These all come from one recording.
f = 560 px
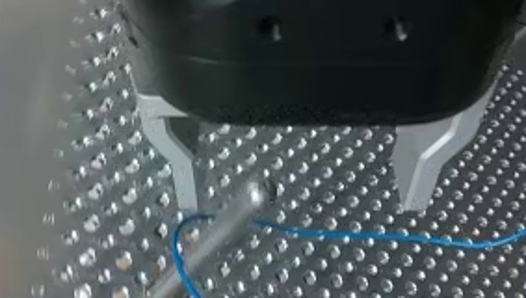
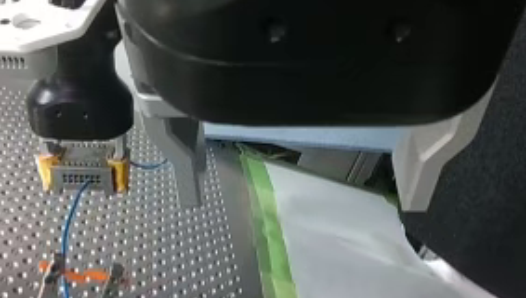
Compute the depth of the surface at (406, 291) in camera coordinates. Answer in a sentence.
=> Its depth is about 0.73 m.
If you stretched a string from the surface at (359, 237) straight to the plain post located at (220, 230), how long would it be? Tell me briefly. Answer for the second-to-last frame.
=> About 0.20 m.
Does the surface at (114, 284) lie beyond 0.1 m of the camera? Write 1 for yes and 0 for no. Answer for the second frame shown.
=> 1
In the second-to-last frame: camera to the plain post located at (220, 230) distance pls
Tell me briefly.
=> About 0.22 m from the camera.
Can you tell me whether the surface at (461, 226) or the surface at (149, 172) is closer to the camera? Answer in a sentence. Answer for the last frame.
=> It's the surface at (149, 172).
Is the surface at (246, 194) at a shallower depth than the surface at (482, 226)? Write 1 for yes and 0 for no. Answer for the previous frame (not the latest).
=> 1
